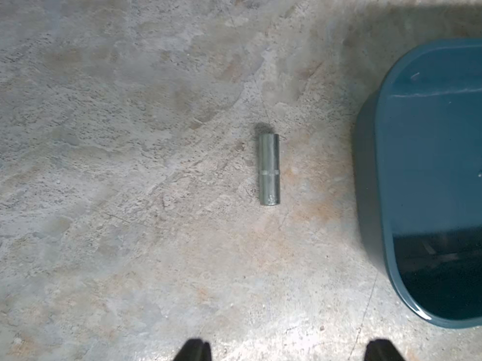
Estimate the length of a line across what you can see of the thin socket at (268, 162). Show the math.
Actual size ≈ 4.7 cm
Opposite edges: (268, 133), (269, 204)
Size in the image = sqrt((269 - 268)^2 + (204 - 133)^2) = 71 px
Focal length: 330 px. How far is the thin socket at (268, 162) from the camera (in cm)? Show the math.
Distance from the camera = focal length * actual size / size in the image = 330 * 4.7 / 71 = 21.8 cm
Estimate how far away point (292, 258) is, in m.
0.244
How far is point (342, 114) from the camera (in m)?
0.254
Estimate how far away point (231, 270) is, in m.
0.236
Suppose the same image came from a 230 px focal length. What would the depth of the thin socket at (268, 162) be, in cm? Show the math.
Distance from the camera = focal length * actual size / size in the image = 230 * 4.7 / 71 = 15.2 cm
